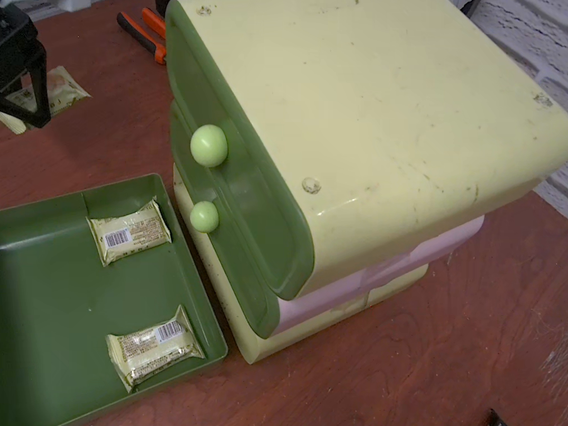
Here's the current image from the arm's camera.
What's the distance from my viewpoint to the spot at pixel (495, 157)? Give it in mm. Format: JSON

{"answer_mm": 231}

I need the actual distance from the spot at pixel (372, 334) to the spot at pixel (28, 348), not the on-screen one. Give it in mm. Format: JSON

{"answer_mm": 337}

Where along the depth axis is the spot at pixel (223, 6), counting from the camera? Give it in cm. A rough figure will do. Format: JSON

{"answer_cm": 25}

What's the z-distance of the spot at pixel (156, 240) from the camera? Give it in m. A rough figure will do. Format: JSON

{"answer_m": 0.38}

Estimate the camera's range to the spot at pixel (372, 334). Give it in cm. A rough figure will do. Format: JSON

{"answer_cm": 40}

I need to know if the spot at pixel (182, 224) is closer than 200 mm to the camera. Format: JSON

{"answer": false}

